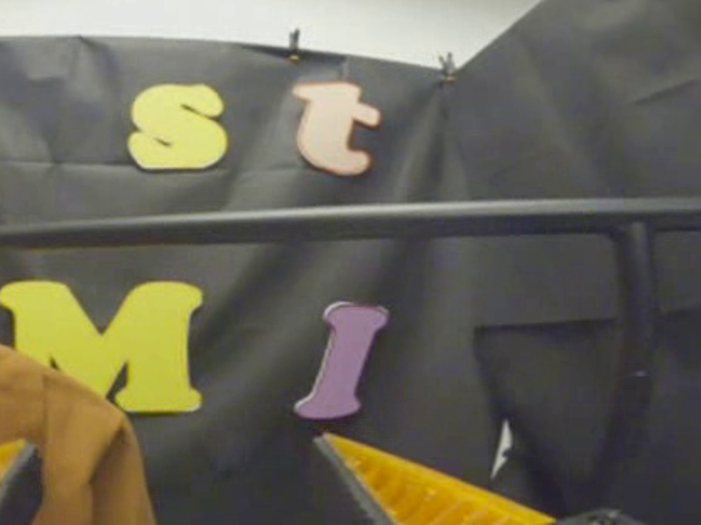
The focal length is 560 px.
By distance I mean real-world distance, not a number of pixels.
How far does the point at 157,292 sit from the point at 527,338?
795 millimetres

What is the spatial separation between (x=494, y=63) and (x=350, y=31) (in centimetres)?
65.9

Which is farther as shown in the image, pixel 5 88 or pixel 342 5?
pixel 342 5

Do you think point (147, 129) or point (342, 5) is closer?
point (147, 129)

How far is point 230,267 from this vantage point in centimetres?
117.1

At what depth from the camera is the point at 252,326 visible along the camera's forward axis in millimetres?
1167

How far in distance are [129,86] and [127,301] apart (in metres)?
0.64

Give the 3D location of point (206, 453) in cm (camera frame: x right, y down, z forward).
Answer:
(-27.3, 44.0, 104.5)

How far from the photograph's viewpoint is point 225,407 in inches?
42.54

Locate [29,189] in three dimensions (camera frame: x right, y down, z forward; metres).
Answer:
(-0.709, -0.206, 1.101)

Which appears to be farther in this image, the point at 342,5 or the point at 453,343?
the point at 342,5

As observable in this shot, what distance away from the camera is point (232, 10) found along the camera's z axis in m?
1.76

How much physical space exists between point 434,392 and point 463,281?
303 millimetres

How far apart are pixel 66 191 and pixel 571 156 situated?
1129mm

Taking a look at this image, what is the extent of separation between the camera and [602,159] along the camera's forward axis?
105.2 centimetres

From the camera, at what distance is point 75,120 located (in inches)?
47.02

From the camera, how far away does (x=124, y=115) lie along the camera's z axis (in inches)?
48.87

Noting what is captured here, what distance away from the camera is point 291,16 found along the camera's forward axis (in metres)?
1.81

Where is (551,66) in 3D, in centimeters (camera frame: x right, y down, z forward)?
(51.6, -51.3, 119.6)

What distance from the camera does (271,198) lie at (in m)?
1.30

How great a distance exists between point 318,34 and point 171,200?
0.99 meters
